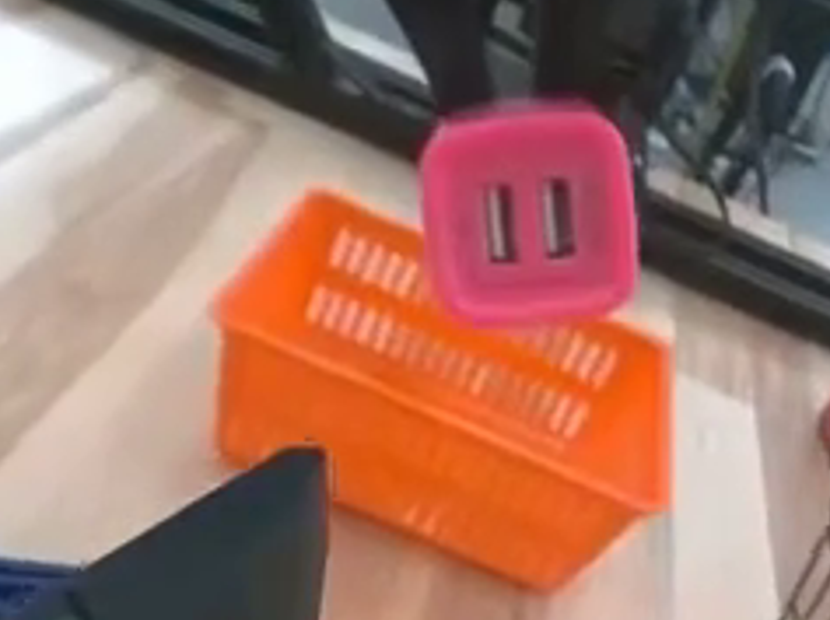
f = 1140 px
> The orange basket seen at <509, 502> is fixed in place. Closer to the camera or farther from it: which way does the pink charger have to go to reach it?
(A) farther (B) closer
A
> So the gripper opens to 0.6 inches. Is the pink charger too wide for it?
(A) No (B) Yes
B
> Which way, up or down in the image, would the pink charger have to slide to end up at the orange basket seen at <509, 502>?
(A) up (B) down
B
